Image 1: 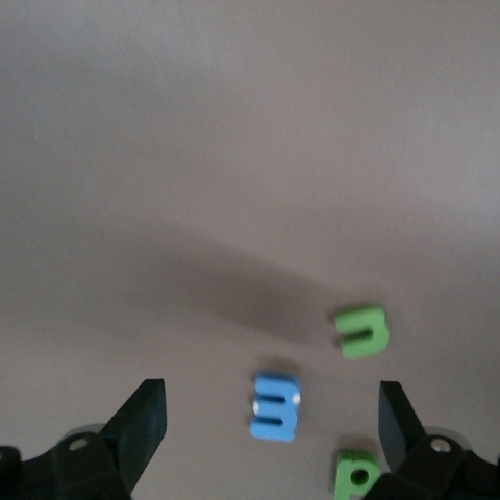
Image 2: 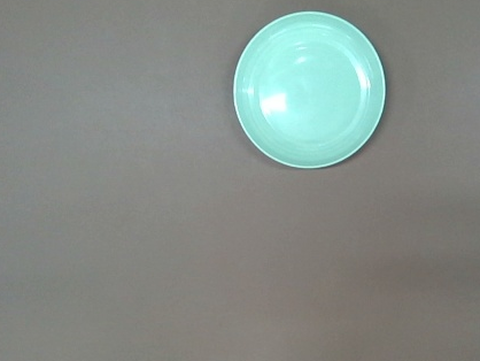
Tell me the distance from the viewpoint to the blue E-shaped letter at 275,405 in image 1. Approximately 211 mm
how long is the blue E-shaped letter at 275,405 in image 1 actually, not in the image Approximately 37 mm
